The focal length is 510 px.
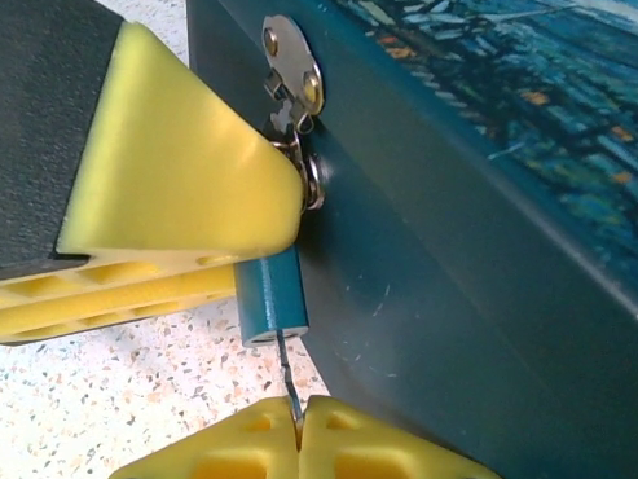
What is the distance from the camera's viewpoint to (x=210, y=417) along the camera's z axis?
17.5 cm

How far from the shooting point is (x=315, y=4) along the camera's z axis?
0.08 m

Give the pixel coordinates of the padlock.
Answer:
(272,299)

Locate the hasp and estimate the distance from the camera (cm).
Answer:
[294, 67], 8.6 cm

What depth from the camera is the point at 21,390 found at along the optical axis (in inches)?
7.81

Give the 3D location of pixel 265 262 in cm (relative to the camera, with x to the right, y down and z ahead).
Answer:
(-0.9, 0.4, 8.8)

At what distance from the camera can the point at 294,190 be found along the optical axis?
0.09 m

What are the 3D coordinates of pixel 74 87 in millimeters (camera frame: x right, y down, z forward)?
(-34, -21, 68)

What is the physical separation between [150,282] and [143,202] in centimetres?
3.1

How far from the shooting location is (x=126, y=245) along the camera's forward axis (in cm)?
6.7

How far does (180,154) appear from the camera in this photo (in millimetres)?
74

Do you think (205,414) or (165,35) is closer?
(205,414)

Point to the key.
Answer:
[287,373]

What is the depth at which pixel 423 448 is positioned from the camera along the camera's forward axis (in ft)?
0.24

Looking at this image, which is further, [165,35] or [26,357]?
[165,35]

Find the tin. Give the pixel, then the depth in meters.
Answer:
[496,179], 0.053 meters

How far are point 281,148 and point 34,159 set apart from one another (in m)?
0.04

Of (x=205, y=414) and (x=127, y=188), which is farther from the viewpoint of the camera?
(x=205, y=414)

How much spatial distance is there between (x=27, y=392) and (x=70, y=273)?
6.35 inches

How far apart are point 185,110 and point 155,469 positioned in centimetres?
5.1

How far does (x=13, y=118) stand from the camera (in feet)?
0.21
